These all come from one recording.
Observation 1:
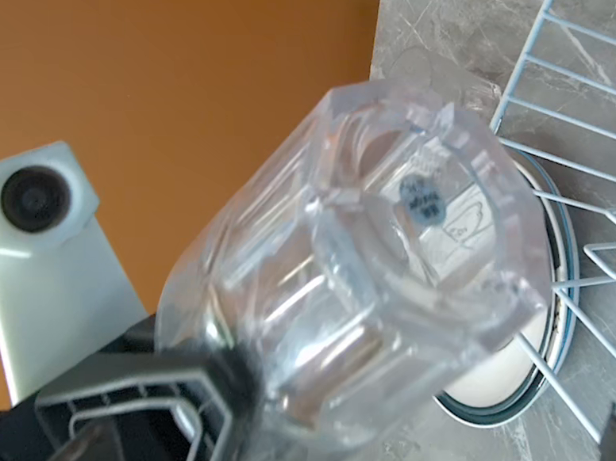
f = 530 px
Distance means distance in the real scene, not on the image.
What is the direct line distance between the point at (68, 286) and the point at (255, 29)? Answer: ~59 cm
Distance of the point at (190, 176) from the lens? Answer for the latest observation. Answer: The depth is 71 cm.
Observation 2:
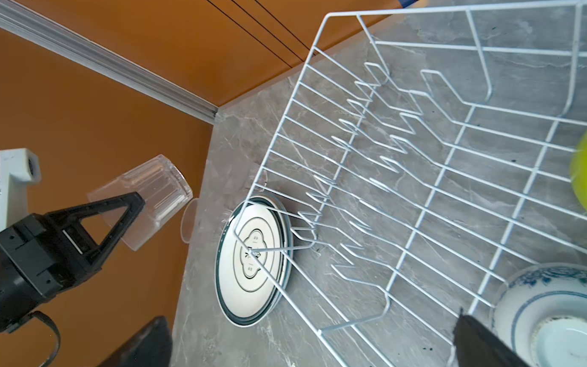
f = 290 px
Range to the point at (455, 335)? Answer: That's 9 cm.
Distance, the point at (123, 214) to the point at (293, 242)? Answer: Somewhere around 26 cm.
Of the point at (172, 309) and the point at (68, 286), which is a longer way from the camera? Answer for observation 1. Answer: The point at (68, 286), it's more distant.
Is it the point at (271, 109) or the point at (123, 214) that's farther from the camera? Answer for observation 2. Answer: I think the point at (271, 109).
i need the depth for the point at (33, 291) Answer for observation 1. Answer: Roughly 20 cm.
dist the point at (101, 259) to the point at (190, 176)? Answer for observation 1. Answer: Straight line: 52 cm.
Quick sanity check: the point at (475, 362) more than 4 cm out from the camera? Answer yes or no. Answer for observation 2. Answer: yes
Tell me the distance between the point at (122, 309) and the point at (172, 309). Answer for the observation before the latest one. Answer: approx 6 cm
